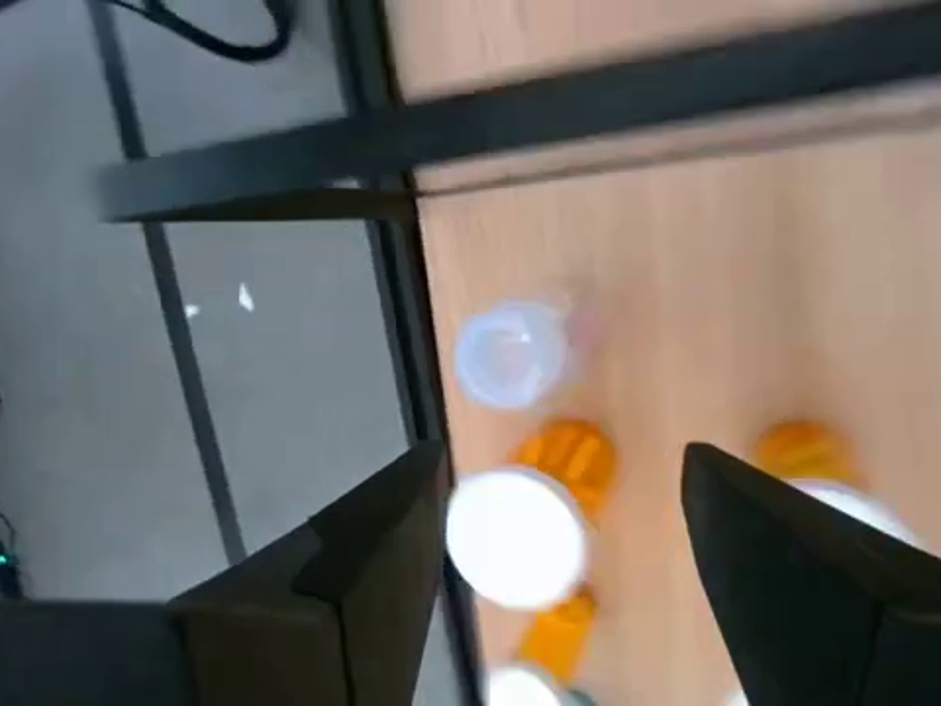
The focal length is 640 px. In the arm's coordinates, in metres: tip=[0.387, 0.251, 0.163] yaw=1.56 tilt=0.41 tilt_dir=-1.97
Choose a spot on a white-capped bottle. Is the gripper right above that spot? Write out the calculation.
White-capped bottle: pixel (516, 534)
Going straight down, the gripper lands at: (672, 349)
Gap right in the image ~ -0.034 m
Gap up in the image ~ -0.045 m
Image right, in the arm's axes = (cos(yaw), sin(yaw)) = (cos(1.56), sin(1.56)) = (0.011, 1.000)
Image up, in the arm's axes = (-sin(yaw), cos(yaw)) = (-1.000, 0.011)
Move = gap right * image right + gap up * image up = -0.034 * (0.011, 1.000) + (-0.045) * (-1.000, 0.011) = (0.045, -0.034) m
Goal = tip + move = (0.387, 0.251) + (0.045, -0.034) = (0.432, 0.217) m
Length of the move = sqrt(0.045**2 + (-0.034)**2) = 0.056 m
Lined up (within 0.02 m)? 0.056 >= 0.02, so no
